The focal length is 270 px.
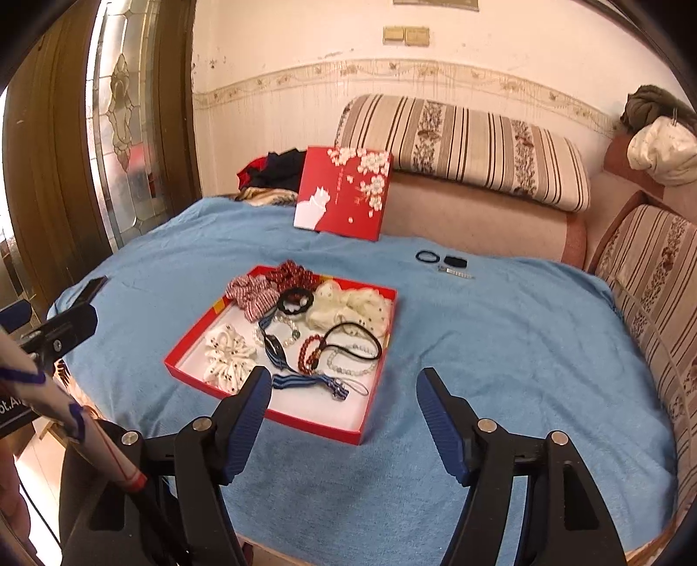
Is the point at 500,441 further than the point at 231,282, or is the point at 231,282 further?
the point at 231,282

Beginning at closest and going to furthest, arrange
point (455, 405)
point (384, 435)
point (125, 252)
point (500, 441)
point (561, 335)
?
point (500, 441) < point (455, 405) < point (384, 435) < point (561, 335) < point (125, 252)

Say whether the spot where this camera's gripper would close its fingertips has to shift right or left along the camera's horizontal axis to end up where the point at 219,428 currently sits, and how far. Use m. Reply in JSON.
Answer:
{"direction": "left", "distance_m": 0.040}

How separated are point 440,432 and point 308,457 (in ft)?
0.662

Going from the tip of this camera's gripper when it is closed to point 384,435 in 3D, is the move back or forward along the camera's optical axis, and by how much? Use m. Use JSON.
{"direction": "forward", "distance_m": 0.129}

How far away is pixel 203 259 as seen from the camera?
0.559 metres

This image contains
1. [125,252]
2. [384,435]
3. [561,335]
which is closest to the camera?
[384,435]

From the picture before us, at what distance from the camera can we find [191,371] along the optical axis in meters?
0.308

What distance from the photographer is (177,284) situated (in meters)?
0.477

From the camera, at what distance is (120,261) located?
0.563m

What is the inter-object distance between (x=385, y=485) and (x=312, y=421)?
0.106 m

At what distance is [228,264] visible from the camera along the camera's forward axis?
0.540m

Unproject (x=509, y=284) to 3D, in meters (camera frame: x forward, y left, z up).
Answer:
(0.509, -0.365, 0.037)

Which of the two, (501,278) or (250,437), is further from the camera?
(501,278)

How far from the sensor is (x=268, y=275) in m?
0.431

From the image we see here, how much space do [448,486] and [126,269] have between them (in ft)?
2.587

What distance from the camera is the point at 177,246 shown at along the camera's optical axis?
62.0 centimetres

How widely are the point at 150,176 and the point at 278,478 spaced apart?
132.4 centimetres

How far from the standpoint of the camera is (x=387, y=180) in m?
0.612

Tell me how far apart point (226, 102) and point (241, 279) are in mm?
1163

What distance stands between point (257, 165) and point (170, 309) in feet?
2.706

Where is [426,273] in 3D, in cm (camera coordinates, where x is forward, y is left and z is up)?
(51.5, -16.4, 5.4)

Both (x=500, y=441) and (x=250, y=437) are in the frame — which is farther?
(x=250, y=437)

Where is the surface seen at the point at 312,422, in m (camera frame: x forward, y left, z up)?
(0.247, 0.032, -0.121)

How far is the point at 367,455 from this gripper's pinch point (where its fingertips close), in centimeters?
16.5

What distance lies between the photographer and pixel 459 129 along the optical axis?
58.4 cm

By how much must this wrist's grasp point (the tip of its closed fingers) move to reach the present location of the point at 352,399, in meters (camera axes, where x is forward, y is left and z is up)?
(0.165, -0.009, -0.078)
